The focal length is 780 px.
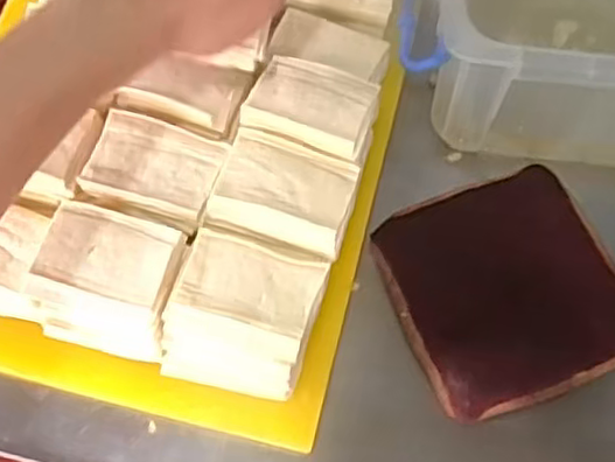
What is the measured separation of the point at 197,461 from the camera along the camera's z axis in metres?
0.47

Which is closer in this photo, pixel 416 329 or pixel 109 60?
pixel 109 60

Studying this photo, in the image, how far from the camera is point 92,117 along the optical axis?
465 mm

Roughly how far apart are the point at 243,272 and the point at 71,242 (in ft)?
0.32

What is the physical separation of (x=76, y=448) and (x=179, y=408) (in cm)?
6.9

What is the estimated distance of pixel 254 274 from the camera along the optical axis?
1.391ft

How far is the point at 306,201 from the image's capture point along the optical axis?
438 mm

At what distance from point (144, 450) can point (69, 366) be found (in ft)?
0.23

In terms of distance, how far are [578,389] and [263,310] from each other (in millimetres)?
202

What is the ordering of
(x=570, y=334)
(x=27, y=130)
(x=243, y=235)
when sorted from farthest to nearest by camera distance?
(x=570, y=334)
(x=243, y=235)
(x=27, y=130)

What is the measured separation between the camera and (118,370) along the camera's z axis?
481 millimetres

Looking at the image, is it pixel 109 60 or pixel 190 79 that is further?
pixel 190 79

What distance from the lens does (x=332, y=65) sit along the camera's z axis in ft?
1.60

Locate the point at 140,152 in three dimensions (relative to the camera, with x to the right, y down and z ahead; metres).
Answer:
(-0.098, -0.046, 0.454)

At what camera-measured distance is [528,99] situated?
513 millimetres

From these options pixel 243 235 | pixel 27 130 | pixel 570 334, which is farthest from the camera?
pixel 570 334

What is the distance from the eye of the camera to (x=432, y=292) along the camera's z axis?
49.8 cm

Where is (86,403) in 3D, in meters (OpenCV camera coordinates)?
(-0.138, 0.107, 0.480)

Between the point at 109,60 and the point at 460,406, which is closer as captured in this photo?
the point at 109,60

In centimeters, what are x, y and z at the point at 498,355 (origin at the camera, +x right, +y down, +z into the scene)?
(11.6, 7.5, 47.2)

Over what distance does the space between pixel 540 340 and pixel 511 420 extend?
52 millimetres

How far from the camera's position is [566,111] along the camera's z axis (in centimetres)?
52.5

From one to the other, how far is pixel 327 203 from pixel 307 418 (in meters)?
0.13
